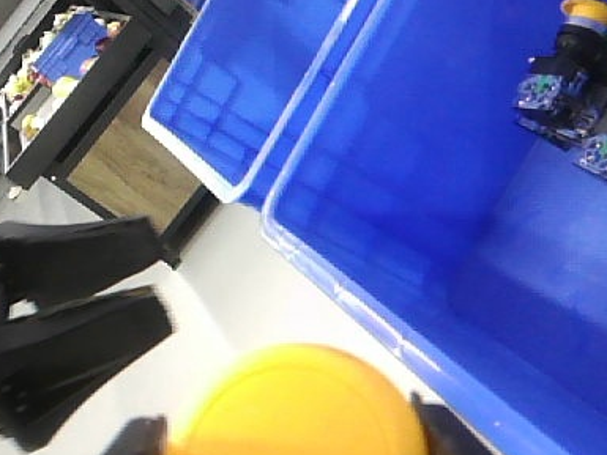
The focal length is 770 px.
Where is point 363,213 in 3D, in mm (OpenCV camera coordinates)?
(42, -10, 543)

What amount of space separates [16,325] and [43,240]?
0.062 m

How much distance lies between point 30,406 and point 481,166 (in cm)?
37.6

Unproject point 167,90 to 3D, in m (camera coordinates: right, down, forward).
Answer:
(-0.171, -0.172, 0.979)

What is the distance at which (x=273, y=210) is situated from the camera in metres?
0.518

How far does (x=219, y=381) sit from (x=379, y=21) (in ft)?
1.426

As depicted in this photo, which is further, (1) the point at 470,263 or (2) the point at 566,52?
(1) the point at 470,263

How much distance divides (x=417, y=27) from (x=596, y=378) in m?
0.247

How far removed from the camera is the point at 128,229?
1.148 feet

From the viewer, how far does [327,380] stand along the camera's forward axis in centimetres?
10.8

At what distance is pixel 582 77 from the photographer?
499 millimetres

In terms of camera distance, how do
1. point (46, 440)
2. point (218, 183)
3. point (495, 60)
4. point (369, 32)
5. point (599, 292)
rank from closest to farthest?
point (46, 440) < point (599, 292) < point (369, 32) < point (495, 60) < point (218, 183)

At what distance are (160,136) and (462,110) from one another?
415mm

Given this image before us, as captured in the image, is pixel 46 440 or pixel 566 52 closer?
pixel 46 440

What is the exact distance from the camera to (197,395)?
10.8cm

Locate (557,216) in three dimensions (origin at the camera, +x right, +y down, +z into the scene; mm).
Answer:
(170, -7, 530)

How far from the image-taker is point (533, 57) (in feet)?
1.706

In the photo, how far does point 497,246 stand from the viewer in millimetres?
563

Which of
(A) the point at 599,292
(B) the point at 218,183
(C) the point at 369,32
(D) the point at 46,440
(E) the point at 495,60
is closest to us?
(D) the point at 46,440

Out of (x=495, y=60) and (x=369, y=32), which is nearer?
(x=369, y=32)

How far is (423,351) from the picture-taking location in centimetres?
32.5

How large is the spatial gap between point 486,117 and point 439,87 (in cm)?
4.5

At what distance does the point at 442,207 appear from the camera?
1.853ft
